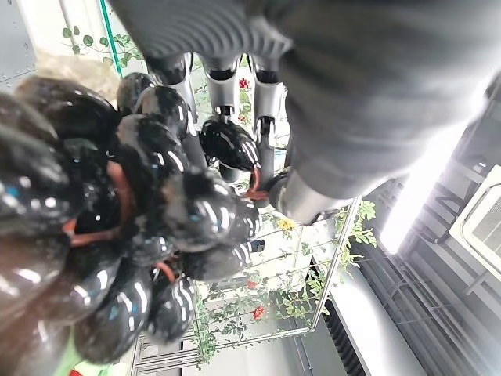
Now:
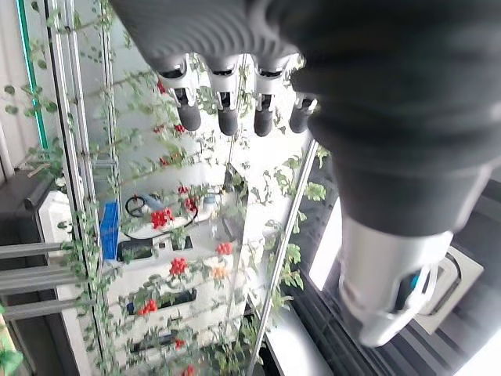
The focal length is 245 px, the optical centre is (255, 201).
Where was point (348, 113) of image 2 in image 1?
on the gripper
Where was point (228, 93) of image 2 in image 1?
moved
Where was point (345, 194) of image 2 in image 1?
on the gripper
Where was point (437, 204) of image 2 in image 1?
moved
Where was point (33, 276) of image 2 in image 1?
hidden
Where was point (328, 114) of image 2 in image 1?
on the gripper
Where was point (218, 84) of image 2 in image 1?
moved
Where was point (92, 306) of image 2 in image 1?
hidden
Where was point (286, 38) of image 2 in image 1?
on the gripper
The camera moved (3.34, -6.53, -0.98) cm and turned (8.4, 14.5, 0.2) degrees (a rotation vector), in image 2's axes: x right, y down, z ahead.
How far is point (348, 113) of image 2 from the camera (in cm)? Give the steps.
Match in image 1: it moves with the camera, so can't triangulate
Estimated depth ≈ 6.5 cm
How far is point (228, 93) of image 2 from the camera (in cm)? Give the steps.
Match in image 1: it moved, so can't triangulate
Estimated depth ≈ 16.5 cm
